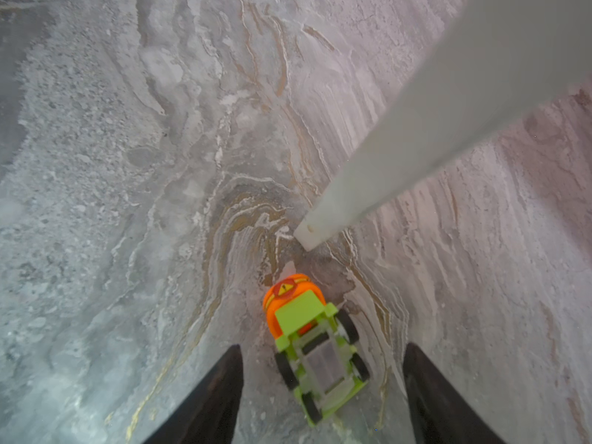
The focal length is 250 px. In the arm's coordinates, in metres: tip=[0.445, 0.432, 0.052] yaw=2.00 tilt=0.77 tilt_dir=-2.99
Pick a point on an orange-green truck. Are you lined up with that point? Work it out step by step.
Orange-green truck: at (313, 346)
Spot straight below the gripper: (321, 360)
Gap right in the picture ≈ -0.004 m
Gap up in the picture ≈ 0.005 m
Picture right, in the arm's axes = (cos(yaw), sin(yaw)) = (cos(2.00), sin(2.00)) = (-0.416, 0.909)
Picture up, in the arm's axes = (-sin(yaw), cos(yaw)) = (-0.909, -0.416)
Move = gap right × picture right + gap up × picture up = -0.004 × (-0.416, 0.909) + 0.005 × (-0.909, -0.416) = (-0.003, -0.006) m
New position = tip + move = (0.445, 0.432) + (-0.003, -0.006) = (0.442, 0.426) m
Length of the move = √((-0.003)² + (-0.006)²) = 0.007 m
Lined up (within 0.02 m)? 0.007 < 0.02, so yes
